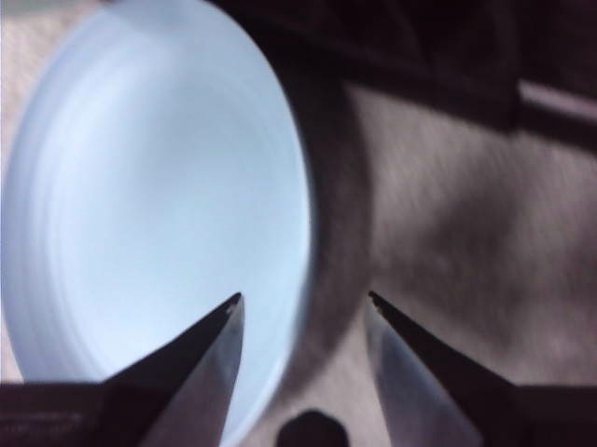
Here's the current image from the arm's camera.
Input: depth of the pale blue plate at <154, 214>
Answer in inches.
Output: around 8.3 in
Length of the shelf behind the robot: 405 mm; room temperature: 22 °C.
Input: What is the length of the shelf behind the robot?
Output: The shelf behind the robot is 405 mm long.
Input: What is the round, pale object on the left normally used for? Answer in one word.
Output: Eating
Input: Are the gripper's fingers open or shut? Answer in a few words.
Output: They are open.
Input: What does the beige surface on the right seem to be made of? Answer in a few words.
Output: Carpet or woven fabric
